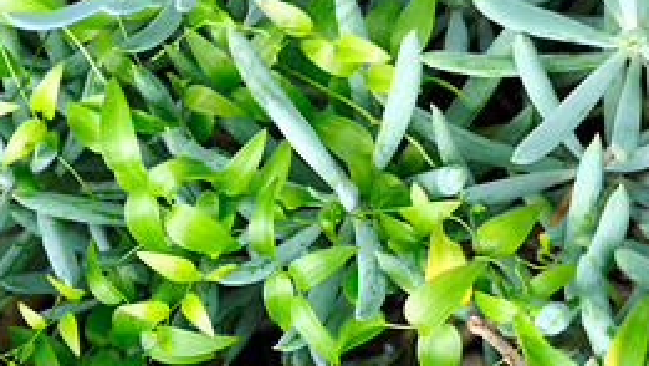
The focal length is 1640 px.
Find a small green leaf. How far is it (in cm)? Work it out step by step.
Pixel: (120, 140)
Opposite edges: (108, 83), (133, 190)
Size in the image = sqrt((133 - 108)**2 + (190 - 83)**2) = 110 px
Physical size ~ 3.6 cm
Depth = focal length * physical size / size in the image = 1640 * 3.6 / 110 = 53.7 cm
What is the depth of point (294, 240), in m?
0.56
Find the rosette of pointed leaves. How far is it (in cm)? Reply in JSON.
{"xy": [640, 13], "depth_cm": 54.2}
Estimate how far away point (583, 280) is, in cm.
52.7
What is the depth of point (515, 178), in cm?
56.2
